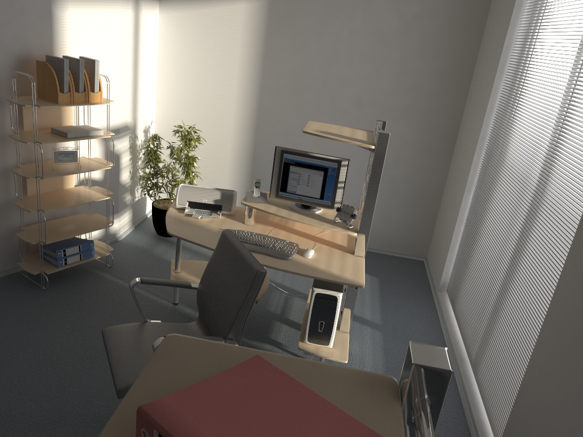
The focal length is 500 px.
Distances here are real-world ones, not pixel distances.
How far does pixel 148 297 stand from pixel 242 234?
41.9 inches

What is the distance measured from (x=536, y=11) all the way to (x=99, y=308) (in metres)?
3.72

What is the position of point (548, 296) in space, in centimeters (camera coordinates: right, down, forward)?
(126, 38, 248)

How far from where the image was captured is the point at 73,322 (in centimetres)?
348

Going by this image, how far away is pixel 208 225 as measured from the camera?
3498mm

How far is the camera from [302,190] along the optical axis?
3.52 metres

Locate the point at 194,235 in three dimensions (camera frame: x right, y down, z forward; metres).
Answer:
(-0.63, 0.11, 3.31)

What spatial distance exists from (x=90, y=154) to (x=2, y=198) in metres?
0.72

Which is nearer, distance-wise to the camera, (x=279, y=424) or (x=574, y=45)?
(x=279, y=424)

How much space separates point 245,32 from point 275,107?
76 centimetres

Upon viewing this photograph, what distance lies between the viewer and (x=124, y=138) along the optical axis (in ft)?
14.9

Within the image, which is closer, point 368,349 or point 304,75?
point 368,349

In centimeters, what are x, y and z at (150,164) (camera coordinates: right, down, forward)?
(-131, -50, 468)

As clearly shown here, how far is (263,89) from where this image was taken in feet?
16.2

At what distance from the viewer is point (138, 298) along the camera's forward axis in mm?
3869

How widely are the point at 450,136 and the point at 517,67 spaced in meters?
1.26

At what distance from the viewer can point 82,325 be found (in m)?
3.46

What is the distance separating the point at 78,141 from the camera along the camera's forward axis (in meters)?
4.12

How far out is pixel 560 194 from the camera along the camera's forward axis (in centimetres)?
254

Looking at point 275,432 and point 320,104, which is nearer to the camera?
point 275,432

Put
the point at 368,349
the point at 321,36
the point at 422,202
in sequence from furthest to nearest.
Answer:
the point at 422,202 > the point at 321,36 > the point at 368,349

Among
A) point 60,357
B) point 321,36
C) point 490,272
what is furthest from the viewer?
point 321,36

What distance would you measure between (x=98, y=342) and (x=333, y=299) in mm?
1563
